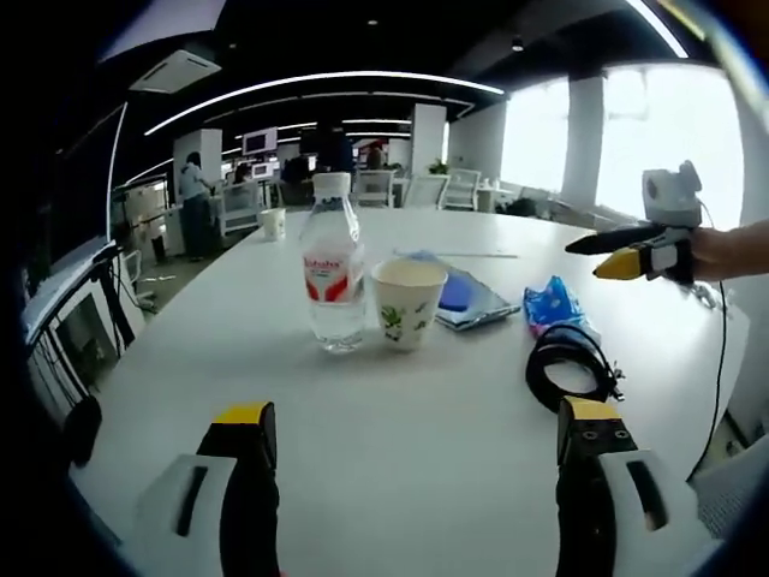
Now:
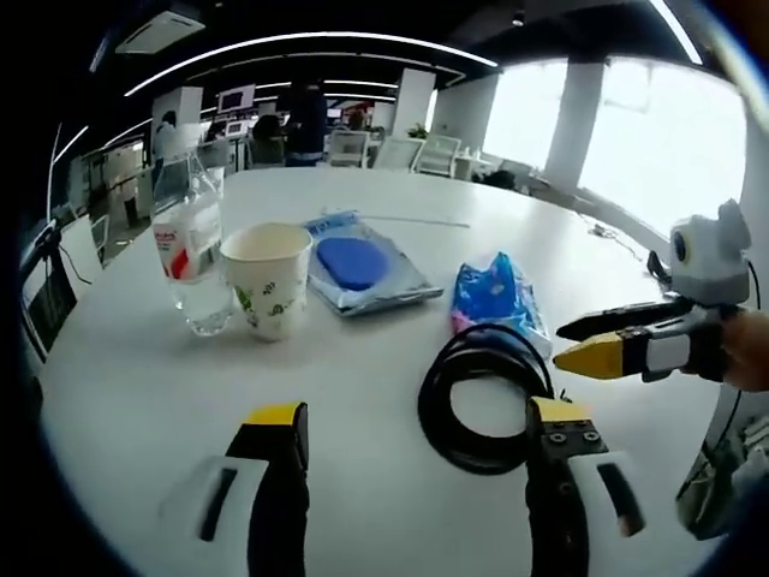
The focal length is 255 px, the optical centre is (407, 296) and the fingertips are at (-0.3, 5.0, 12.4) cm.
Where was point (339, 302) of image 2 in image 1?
[452, 319]
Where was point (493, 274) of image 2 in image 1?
[549, 293]
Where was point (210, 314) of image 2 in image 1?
[352, 332]
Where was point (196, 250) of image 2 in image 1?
[354, 278]
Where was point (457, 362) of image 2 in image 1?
[543, 353]
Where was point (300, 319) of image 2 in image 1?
[427, 333]
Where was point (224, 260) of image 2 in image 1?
[378, 286]
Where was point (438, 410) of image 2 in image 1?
[543, 381]
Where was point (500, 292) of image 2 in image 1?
[558, 305]
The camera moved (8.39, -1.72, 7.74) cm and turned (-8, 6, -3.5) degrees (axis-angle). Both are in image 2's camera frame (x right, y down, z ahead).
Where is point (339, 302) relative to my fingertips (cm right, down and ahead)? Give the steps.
In image 1: (452, 319)
Lens distortion: small
Without the rotation = (452, 319) rotated by (8, -6, 3.5) degrees = (424, 285)
Parallax in x = 424 − 339 = 85 px
Pixels from centre = 424 − 407 = 17 px
Depth = (focal length × move right − pixels from centre × move ahead) ÷ parallax = (255 × 8.39 − 17 × 7.74) ÷ 85 = (2139.45 − 131.58) ÷ 85 = 2007.87 ÷ 85 = 23.6 cm
Right of the camera ≈ -6.5 cm
Down from the camera ≈ 0.6 cm
From the fingertips = (right, down, depth) − fingertips = (-6.5, 0.6, 23.6) − (-0.3, 5.0, 12.4) = (-6.2, -4.4, 11.2) cm
Between the fingers? no
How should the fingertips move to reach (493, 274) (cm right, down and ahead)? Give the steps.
In image 1: (549, 293)
Lens distortion: too large to triangulate
Depth ≈ 29.7 cm
Right of the camera ≈ 10.4 cm
Down from the camera ≈ -2.6 cm
From the fingertips = (right, down, depth) − fingertips = (10.4, -2.6, 29.7) − (-0.3, 5.0, 12.4) = (10.7, -7.6, 17.3) cm
Between the fingers? no
